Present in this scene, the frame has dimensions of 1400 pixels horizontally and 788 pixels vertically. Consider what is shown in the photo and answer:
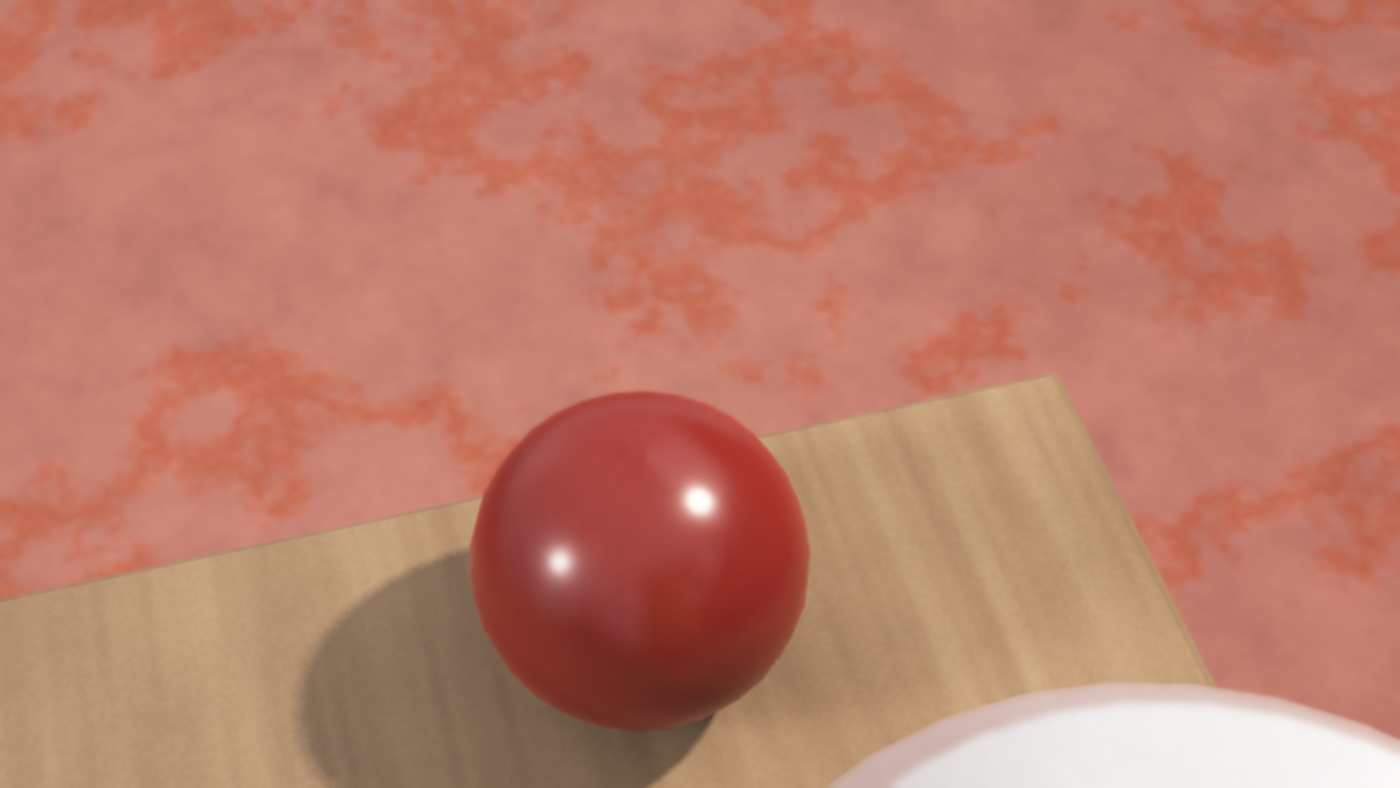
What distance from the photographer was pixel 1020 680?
27.7cm

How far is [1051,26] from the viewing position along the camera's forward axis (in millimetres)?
1552

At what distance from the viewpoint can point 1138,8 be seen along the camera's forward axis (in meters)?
1.57

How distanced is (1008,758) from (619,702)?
123 mm

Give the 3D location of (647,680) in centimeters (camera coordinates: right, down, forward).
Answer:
(-0.6, 3.4, 24.7)

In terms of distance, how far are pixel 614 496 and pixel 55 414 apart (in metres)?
1.14

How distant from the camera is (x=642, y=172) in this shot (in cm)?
145.0

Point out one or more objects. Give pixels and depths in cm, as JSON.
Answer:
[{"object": "ball", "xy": [640, 560], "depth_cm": 24.2}]

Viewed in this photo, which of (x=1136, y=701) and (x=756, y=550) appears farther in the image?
(x=756, y=550)

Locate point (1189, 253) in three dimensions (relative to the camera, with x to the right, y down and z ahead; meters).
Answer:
(0.329, -0.095, 1.403)

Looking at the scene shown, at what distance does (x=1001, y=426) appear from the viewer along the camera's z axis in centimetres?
30.5

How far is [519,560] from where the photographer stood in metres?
0.25

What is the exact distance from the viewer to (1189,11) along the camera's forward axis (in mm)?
1564

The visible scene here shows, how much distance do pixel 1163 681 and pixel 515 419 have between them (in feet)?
3.43

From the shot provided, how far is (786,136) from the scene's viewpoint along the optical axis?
147.4 cm

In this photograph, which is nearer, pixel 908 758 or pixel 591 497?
pixel 908 758

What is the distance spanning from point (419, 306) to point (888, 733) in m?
1.12
